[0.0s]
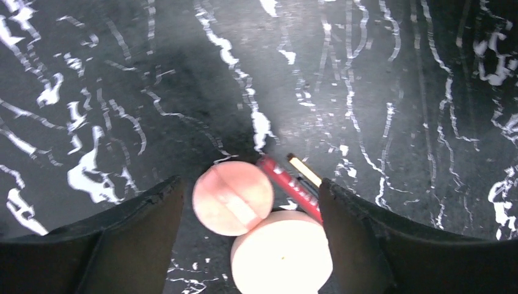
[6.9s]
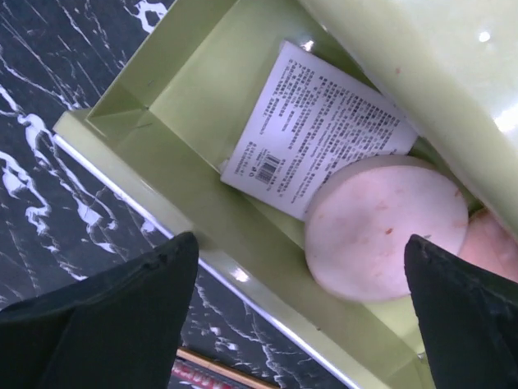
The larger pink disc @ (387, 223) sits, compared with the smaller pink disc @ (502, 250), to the left in the photo.
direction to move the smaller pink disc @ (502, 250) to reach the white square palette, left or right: left
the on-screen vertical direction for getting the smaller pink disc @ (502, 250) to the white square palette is up
